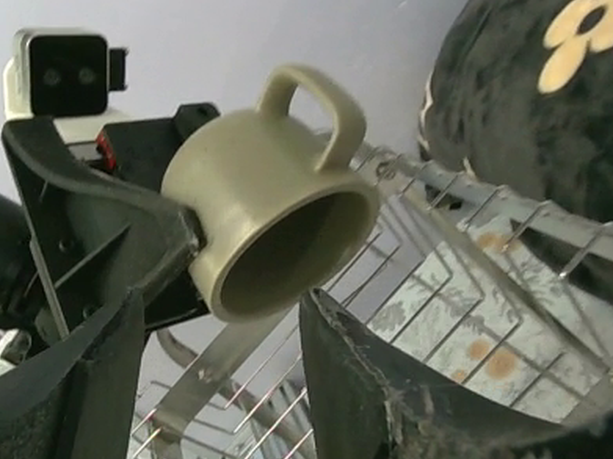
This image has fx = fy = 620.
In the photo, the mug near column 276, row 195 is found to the right of the gripper.
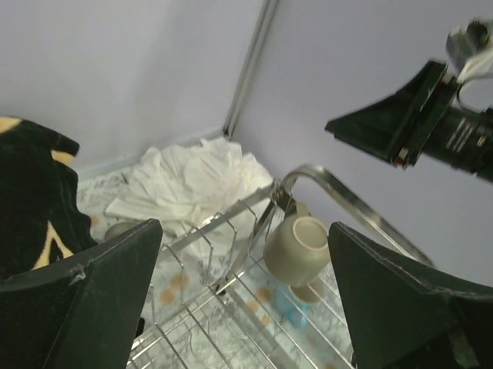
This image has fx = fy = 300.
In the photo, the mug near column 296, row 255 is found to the right of the gripper.
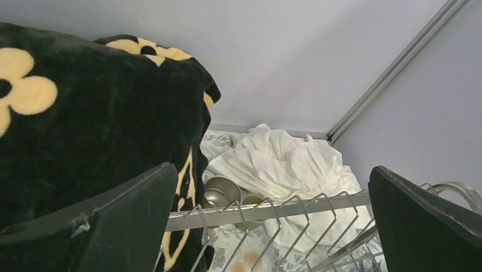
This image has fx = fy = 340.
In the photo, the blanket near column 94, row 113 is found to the left of the gripper.
